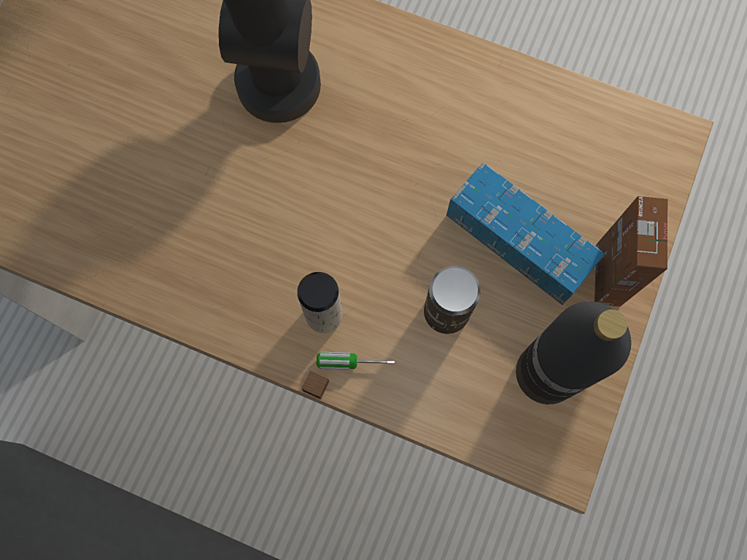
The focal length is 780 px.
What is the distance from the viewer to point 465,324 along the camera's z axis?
3.563ft

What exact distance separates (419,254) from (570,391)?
0.308m

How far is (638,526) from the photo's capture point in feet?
6.291

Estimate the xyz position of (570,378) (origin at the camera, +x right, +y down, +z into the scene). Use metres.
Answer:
(0.224, 0.112, 0.890)

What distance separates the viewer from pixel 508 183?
3.626 feet

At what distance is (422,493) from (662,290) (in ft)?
2.725

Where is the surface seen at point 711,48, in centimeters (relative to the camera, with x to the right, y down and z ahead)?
(98.6, -67.6, 228.4)

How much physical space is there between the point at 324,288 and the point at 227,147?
0.333m

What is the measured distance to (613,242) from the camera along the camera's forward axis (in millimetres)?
1055

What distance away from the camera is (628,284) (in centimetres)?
101.8

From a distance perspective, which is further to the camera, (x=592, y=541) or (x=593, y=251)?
(x=592, y=541)

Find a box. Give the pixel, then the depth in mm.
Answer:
(632,251), 965 mm

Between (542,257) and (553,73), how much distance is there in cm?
33.4

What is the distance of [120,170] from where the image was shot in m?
1.181

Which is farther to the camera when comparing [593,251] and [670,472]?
[670,472]

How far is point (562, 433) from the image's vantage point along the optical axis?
1074mm

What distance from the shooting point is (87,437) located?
197.6cm

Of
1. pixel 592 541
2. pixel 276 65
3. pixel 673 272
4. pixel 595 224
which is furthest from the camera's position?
pixel 673 272
